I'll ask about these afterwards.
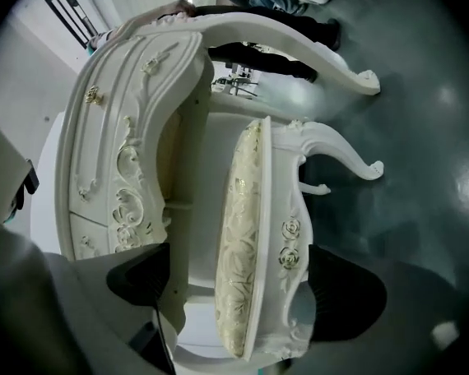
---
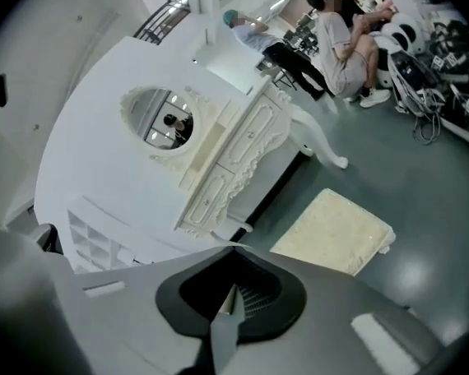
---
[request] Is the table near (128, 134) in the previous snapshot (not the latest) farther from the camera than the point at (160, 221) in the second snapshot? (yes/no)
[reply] No.
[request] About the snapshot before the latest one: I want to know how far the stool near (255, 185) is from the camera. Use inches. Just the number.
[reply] 6.0
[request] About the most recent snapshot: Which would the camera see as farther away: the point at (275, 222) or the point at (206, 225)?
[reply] point at (275, 222)
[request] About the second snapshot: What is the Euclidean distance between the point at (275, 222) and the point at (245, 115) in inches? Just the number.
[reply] 33.9
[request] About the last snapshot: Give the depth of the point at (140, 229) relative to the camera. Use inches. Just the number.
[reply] 43.9
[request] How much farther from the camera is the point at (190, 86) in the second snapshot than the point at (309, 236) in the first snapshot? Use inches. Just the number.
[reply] 21.9
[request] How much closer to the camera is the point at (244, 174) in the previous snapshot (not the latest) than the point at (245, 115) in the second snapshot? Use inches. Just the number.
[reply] 13.0
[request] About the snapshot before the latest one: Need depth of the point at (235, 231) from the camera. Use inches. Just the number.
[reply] 5.7
